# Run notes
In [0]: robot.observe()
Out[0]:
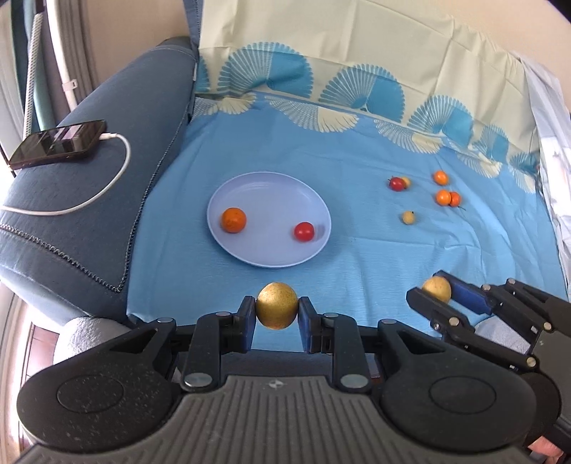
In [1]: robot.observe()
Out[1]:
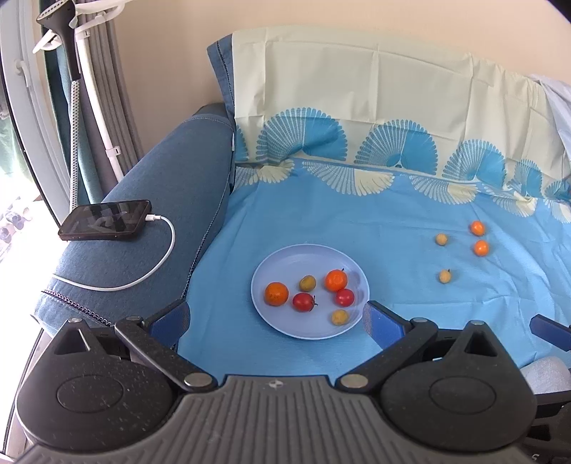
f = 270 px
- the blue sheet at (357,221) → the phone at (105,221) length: 48.2 centimeters
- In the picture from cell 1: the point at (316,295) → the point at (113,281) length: 30.2 centimeters
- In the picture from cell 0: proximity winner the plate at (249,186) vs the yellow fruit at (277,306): the yellow fruit
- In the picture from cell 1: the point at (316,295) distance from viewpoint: 42.2 centimeters
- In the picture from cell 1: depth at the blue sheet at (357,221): 56.1 centimeters
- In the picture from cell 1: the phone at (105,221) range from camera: 31.8 centimeters
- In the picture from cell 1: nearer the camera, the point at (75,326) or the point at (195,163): the point at (75,326)
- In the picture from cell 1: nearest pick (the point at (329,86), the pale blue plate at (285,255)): the pale blue plate at (285,255)
